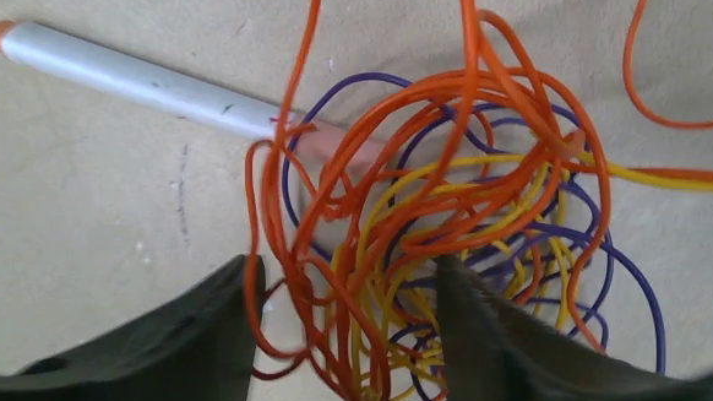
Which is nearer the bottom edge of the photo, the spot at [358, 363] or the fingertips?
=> The spot at [358, 363].
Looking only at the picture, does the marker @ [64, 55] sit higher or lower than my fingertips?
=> Higher.
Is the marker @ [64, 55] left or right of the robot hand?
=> Left.
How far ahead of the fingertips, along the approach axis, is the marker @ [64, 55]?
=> 5.1 centimeters.
